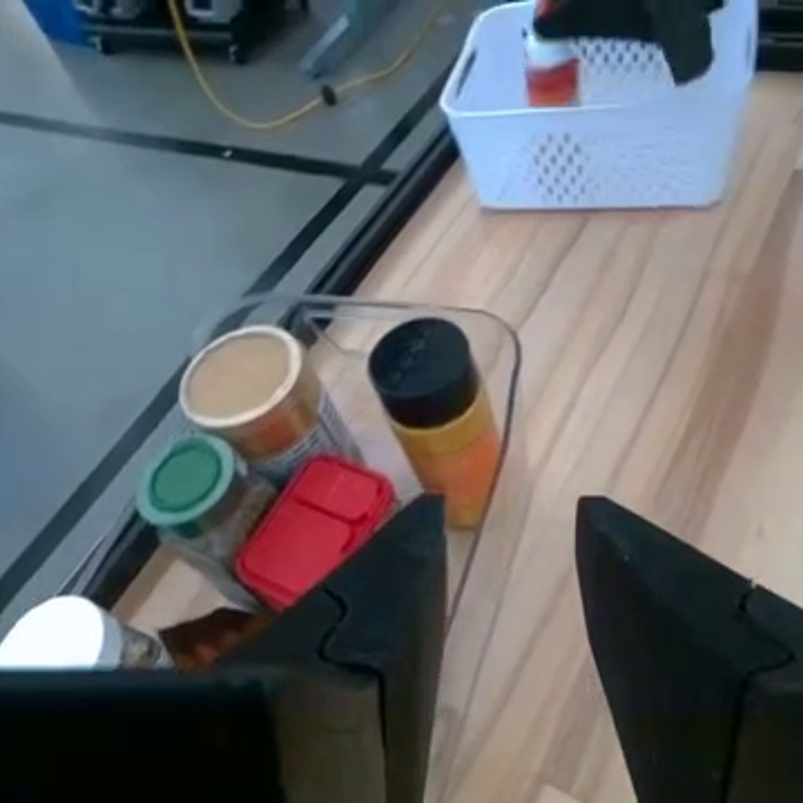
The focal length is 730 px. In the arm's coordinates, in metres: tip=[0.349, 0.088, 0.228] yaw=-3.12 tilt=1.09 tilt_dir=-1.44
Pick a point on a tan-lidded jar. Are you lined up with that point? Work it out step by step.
Tan-lidded jar: at (248, 384)
Going straight down, the gripper lands: below the image
Offset right in the image ≈ -0.124 m
Offset up in the image ≈ 0.159 m
Image right, in the arm's axes = (cos(yaw), sin(yaw)) = (cos(-3.12), sin(-3.12)) = (-1.000, -0.022)
Image up, in the arm's axes = (-sin(yaw), cos(yaw)) = (0.022, -1.000)
Move = offset right × image right + offset up × image up = -0.124 × (-1.000, -0.022) + 0.159 × (0.022, -1.000) = (0.127, -0.156) m
Target = tip + move = (0.349, 0.088) + (0.127, -0.156) = (0.476, -0.068) m
Length of the move = √(0.127² + (-0.156)²) = 0.201 m
Lined up (within 0.02 m)? 0.201 ≥ 0.02, so no
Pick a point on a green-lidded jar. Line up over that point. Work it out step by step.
Green-lidded jar: at (190, 482)
Going straight down, the gripper lands: below the image
Offset right in the image ≈ -0.144 m
Offset up in the image ≈ 0.115 m
Image right, in the arm's axes = (cos(yaw), sin(yaw)) = (cos(-3.12), sin(-3.12)) = (-1.000, -0.022)
Image up, in the arm's axes = (-sin(yaw), cos(yaw)) = (0.022, -1.000)
Move = offset right × image right + offset up × image up = -0.144 × (-1.000, -0.022) + 0.115 × (0.022, -1.000) = (0.147, -0.112) m
Target = tip + move = (0.349, 0.088) + (0.147, -0.112) = (0.496, -0.024) m
Length of the move = √(0.147² + (-0.112)²) = 0.185 m
Lined up before the move (within 0.02 m)? 0.185 ≥ 0.02, so no
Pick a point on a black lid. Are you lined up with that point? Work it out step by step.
Black lid: at (433, 413)
Going straight down, the gripper lands: below the image
Offset right in the image ≈ -0.043 m
Offset up in the image ≈ 0.139 m
Image right, in the arm's axes = (cos(yaw), sin(yaw)) = (cos(-3.12), sin(-3.12)) = (-1.000, -0.022)
Image up, in the arm's axes = (-sin(yaw), cos(yaw)) = (0.022, -1.000)
Move = offset right × image right + offset up × image up = -0.043 × (-1.000, -0.022) + 0.139 × (0.022, -1.000) = (0.046, -0.138) m
Target = tip + move = (0.349, 0.088) + (0.046, -0.138) = (0.395, -0.050) m
Length of the move = √(0.046² + (-0.138)²) = 0.145 m
Lined up (within 0.02 m)? 0.145 ≥ 0.02, so no
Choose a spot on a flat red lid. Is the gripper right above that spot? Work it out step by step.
Flat red lid: at (315, 531)
Going straight down, the gripper lands: below the image
Offset right in the image ≈ -0.097 m
Offset up in the image ≈ 0.101 m
Image right, in the arm's axes = (cos(yaw), sin(yaw)) = (cos(-3.12), sin(-3.12)) = (-1.000, -0.022)
Image up, in the arm's axes = (-sin(yaw), cos(yaw)) = (0.022, -1.000)
Move = offset right × image right + offset up × image up = -0.097 × (-1.000, -0.022) + 0.101 × (0.022, -1.000) = (0.099, -0.099) m
Target = tip + move = (0.349, 0.088) + (0.099, -0.099) = (0.448, -0.011) m
Length of the move = √(0.099² + (-0.099)²) = 0.140 m
Lined up (within 0.02 m)? 0.140 ≥ 0.02, so no
